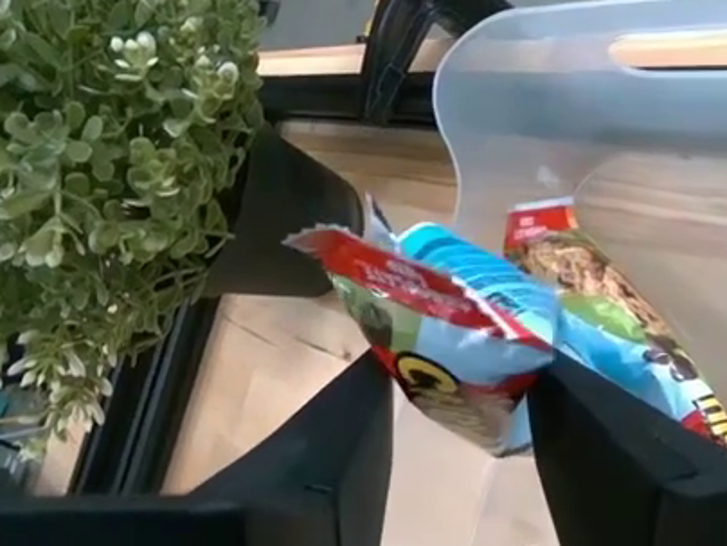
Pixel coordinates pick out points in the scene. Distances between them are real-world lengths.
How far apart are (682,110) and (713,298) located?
59 mm

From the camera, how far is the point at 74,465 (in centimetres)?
40.1

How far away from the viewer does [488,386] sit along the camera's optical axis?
88mm

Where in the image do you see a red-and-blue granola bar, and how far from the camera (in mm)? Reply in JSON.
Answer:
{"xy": [439, 323], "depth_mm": 85}

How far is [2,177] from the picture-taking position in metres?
0.14

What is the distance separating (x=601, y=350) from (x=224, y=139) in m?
0.12

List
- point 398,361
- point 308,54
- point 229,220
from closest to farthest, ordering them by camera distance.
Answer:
point 398,361
point 229,220
point 308,54

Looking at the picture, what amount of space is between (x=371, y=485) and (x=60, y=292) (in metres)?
0.12

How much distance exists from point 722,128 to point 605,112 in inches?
1.33

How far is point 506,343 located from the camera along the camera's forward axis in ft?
0.28

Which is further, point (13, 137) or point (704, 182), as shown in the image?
point (704, 182)

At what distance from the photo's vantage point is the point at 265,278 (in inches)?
10.09

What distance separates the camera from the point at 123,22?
16.0 centimetres

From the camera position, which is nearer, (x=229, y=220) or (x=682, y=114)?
(x=682, y=114)

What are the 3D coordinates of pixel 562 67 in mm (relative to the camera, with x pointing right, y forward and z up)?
(56, 159, 57)

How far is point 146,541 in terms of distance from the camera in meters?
0.04

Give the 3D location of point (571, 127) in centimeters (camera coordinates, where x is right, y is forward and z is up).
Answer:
(7.0, 19.3, 4.9)

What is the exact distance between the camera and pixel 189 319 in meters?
0.35
